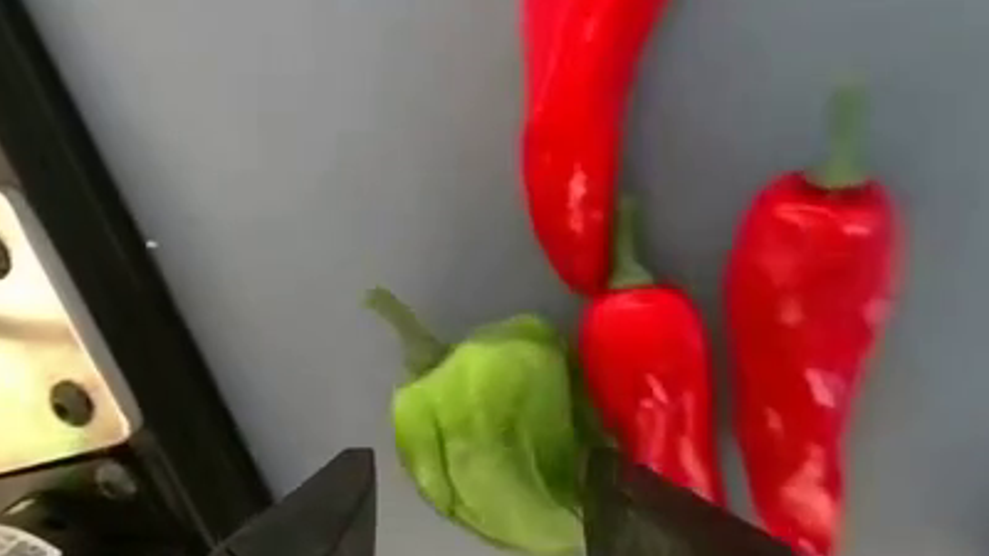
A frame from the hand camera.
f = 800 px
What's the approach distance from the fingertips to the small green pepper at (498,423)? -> For the fingertips to be even with the small green pepper at (498,423), the arm must advance 0.011 metres.
